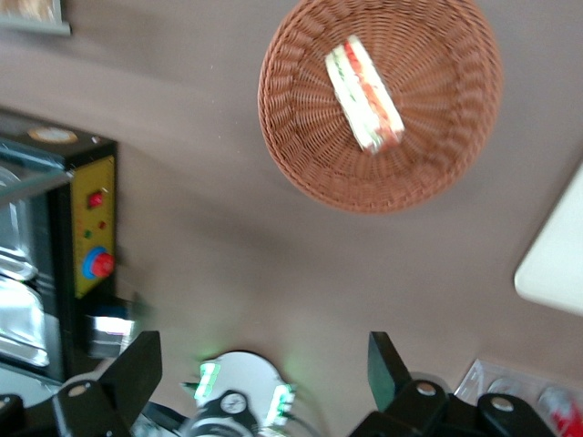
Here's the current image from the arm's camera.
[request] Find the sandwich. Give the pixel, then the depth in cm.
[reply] (364, 92), 40.0 centimetres
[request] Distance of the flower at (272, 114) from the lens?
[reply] not visible
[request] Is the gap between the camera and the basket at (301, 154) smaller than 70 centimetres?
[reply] yes
